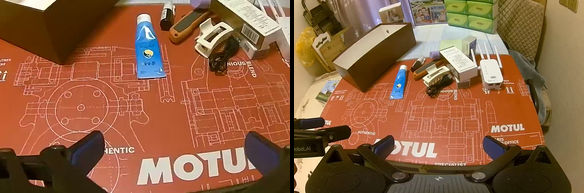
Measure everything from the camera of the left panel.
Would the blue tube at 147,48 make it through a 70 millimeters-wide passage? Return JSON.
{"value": true}
